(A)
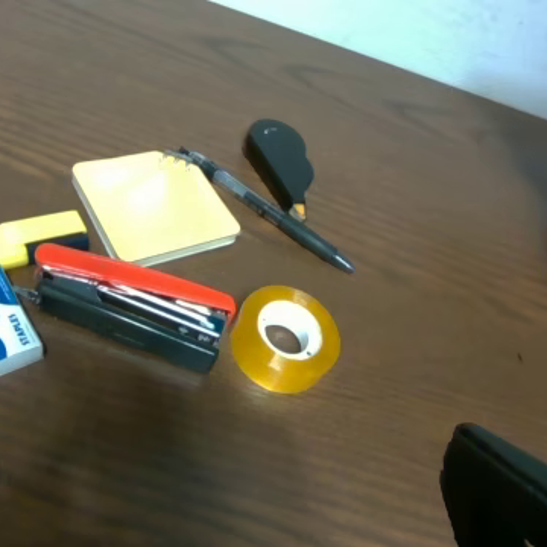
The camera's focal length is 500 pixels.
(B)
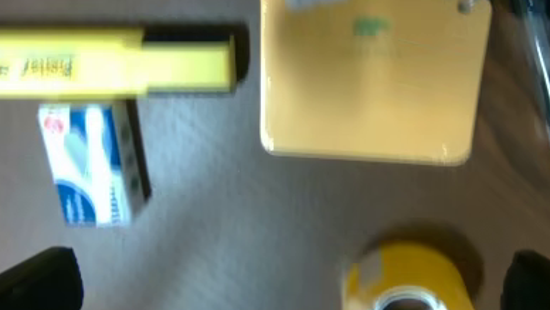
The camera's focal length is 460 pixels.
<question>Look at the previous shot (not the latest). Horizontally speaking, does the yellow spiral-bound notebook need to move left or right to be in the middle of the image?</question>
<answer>right</answer>
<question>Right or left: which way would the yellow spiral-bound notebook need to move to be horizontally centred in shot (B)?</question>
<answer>left</answer>
